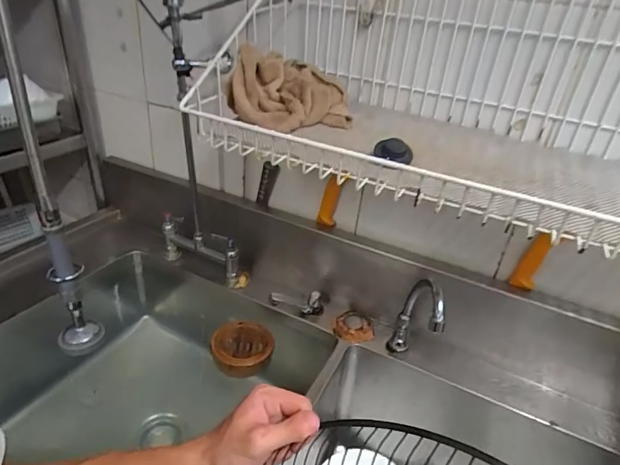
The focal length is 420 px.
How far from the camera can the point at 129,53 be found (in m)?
1.037

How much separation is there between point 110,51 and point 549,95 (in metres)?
1.016

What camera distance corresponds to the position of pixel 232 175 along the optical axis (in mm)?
1038

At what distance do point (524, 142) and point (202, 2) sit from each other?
0.680 m

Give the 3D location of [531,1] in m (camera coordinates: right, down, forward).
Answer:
(0.329, -0.343, 0.617)

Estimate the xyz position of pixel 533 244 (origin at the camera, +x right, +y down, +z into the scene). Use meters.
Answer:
(0.397, 0.022, 0.737)

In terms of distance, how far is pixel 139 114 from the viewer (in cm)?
110.6

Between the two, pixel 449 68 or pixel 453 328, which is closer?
pixel 449 68

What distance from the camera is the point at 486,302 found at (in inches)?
32.01

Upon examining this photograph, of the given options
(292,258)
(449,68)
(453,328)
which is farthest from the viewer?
(292,258)

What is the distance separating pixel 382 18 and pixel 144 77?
2.015 ft

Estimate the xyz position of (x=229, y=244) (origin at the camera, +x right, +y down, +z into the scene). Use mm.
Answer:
(-193, 29, 996)

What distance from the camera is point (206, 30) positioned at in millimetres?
960

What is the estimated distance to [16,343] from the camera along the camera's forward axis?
1034 mm

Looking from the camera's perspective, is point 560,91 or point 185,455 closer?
point 185,455

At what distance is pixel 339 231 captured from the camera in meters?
0.958

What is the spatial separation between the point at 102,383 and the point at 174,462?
0.816 metres

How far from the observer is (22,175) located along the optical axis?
1.352 meters

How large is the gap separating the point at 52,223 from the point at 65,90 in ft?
2.361

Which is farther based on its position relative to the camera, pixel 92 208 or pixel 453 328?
pixel 92 208

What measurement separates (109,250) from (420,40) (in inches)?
42.56

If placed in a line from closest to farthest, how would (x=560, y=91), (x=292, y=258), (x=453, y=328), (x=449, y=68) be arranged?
(x=560, y=91), (x=449, y=68), (x=453, y=328), (x=292, y=258)

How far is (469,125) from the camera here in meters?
0.742
